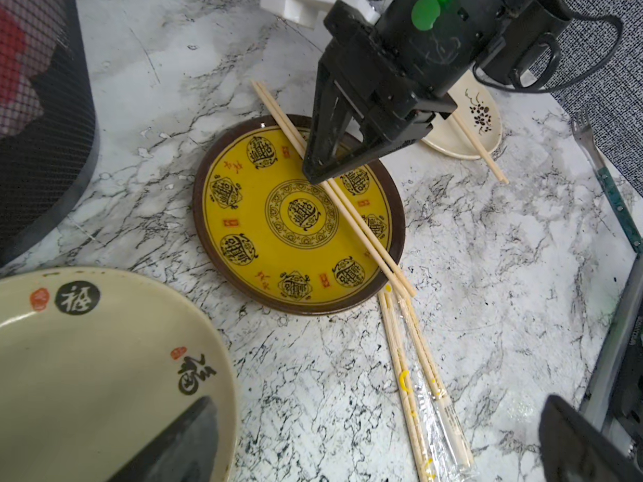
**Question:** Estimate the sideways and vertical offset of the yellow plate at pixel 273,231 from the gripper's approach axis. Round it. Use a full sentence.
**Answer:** The alignment correction needed for the yellow plate at pixel 273,231 in gripper coordinates is 7 cm left and 3 cm down.

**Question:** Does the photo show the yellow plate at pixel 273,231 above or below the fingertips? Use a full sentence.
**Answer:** The yellow plate at pixel 273,231 appears above the fingertips in the photo.

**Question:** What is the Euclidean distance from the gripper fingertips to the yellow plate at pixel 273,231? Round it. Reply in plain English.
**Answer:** Straight-line range from the fingertips to the yellow plate at pixel 273,231: 16 cm.

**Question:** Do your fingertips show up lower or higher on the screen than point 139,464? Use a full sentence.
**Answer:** In the photo, the fingertips appear higher than point 139,464.

